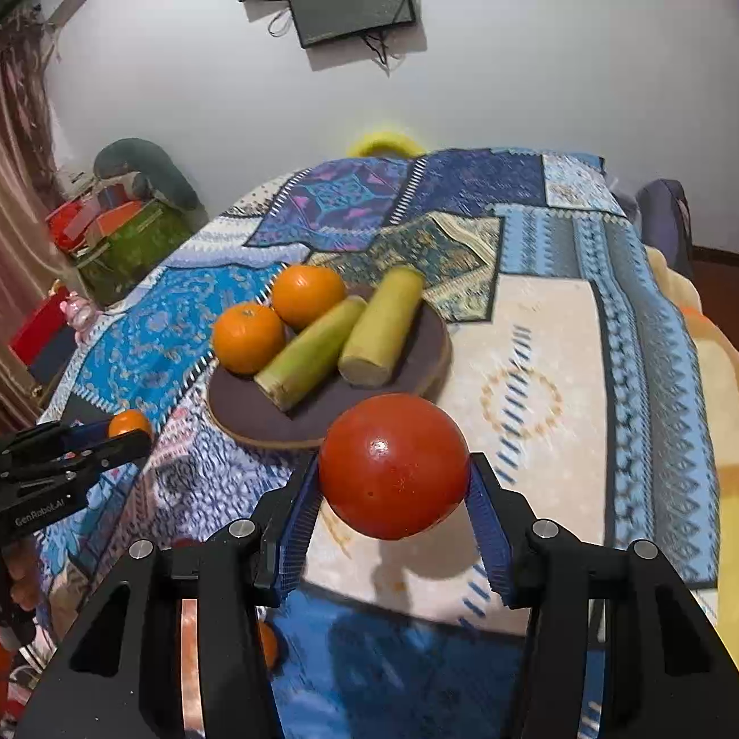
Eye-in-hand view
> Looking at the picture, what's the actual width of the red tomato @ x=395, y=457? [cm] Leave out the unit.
4.7
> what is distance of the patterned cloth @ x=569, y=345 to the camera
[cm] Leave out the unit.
23.8
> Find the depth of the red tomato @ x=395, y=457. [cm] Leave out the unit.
9.8
